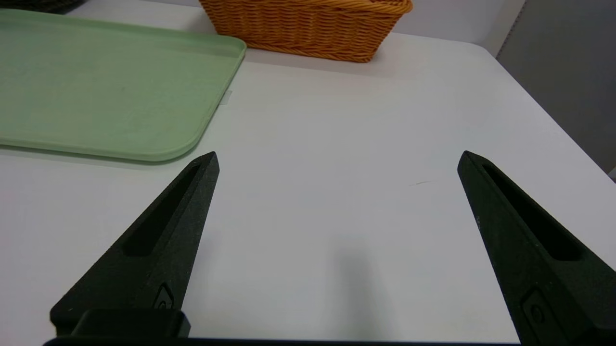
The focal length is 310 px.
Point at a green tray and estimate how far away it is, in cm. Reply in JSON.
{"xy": [114, 87], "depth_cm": 33.4}
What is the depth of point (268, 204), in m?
0.238
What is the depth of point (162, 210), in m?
0.086
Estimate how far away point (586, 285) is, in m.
0.065
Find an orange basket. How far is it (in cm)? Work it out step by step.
Position in the image: (332, 29)
Opposite edges: (216, 31), (390, 31)
Apparent size = 390 - 216 = 174 px
Real size: about 23.8 cm
Depth = focal length * real size / apparent size = 310 * 23.8 / 174 = 42.4 cm
